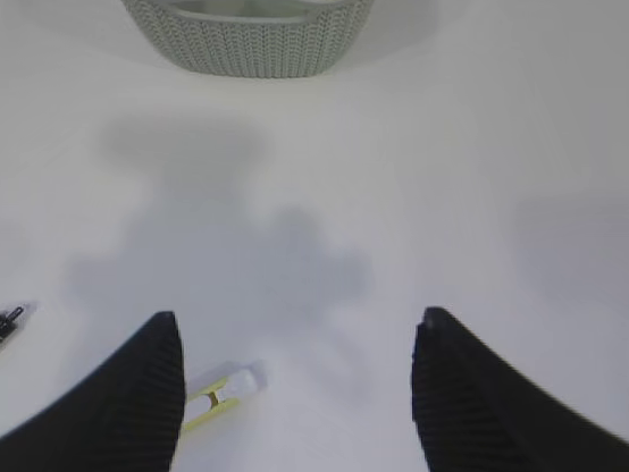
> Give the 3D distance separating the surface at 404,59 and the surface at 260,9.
0.115 m
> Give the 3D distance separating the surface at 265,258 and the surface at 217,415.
0.088 m
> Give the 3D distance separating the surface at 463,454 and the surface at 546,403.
0.018 m
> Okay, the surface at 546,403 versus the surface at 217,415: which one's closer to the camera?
the surface at 546,403
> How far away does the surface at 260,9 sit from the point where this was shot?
0.287 m
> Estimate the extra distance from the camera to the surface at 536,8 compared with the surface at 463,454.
0.282 m
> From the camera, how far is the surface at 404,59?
0.362 m
